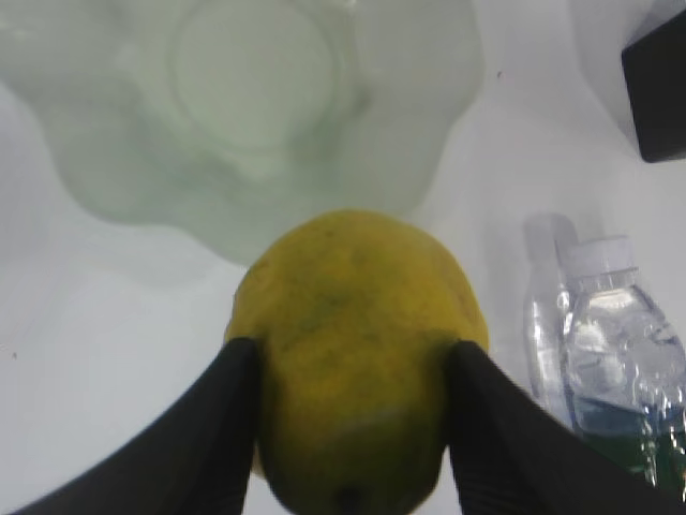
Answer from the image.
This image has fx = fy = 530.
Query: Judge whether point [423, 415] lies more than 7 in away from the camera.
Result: nope
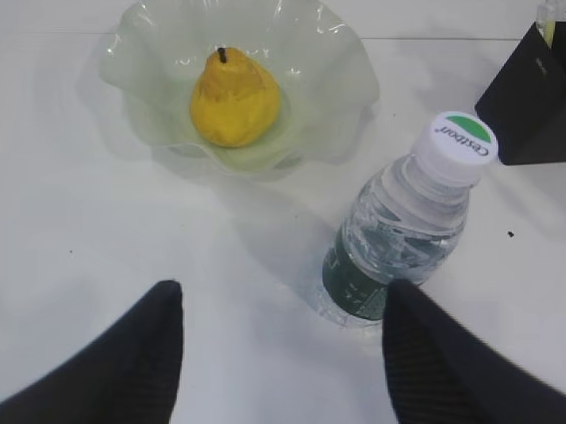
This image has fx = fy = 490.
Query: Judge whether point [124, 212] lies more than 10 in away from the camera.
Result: yep
